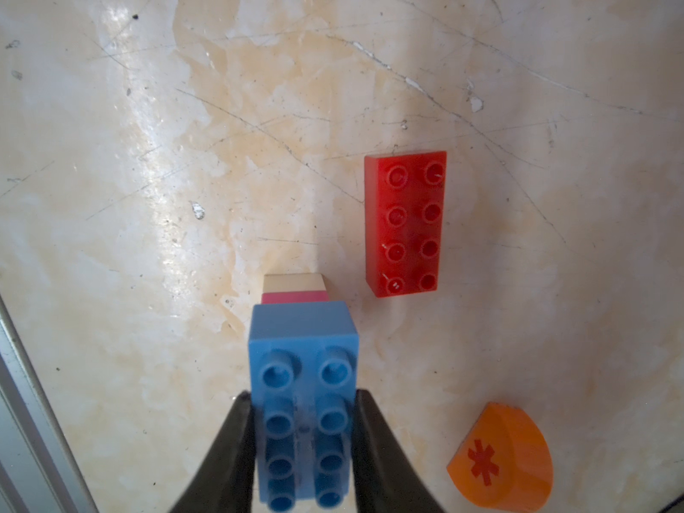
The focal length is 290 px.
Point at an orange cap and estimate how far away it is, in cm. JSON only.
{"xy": [501, 471], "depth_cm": 18.2}
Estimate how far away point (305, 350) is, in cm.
8.2
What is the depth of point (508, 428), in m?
0.19
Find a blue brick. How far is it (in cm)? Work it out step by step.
Position in the image: (304, 344)
Endpoints: (254, 408), (352, 404)
Apparent size = √((352 − 254)² + (408 − 404)²) = 98 px
True size ≈ 2.9 cm
Distance = focal length × true size / apparent size = 290 × 2.9 / 98 = 8.6 cm
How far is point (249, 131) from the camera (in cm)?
13.3
